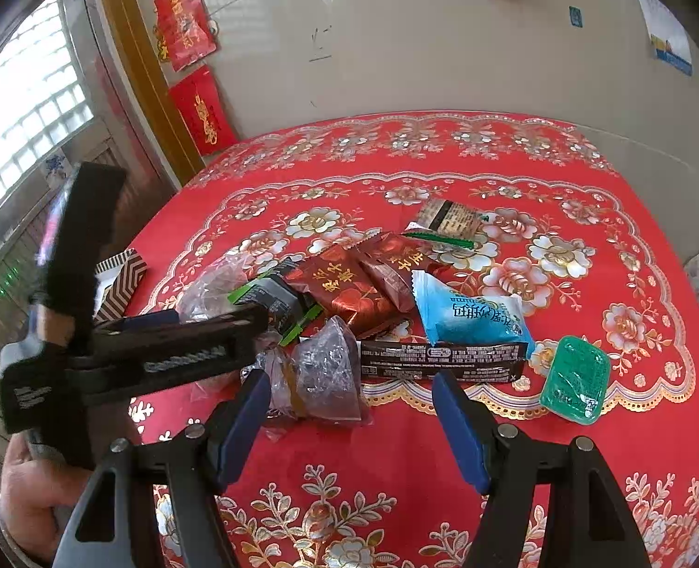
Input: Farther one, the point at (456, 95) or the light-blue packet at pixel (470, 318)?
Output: point at (456, 95)
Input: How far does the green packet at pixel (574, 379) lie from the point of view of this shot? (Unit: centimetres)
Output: 12
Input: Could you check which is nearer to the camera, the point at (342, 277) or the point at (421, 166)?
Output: point at (342, 277)
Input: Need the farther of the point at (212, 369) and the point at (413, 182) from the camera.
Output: point at (413, 182)
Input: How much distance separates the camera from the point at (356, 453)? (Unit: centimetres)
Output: 14
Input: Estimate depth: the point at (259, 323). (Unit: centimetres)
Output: 17
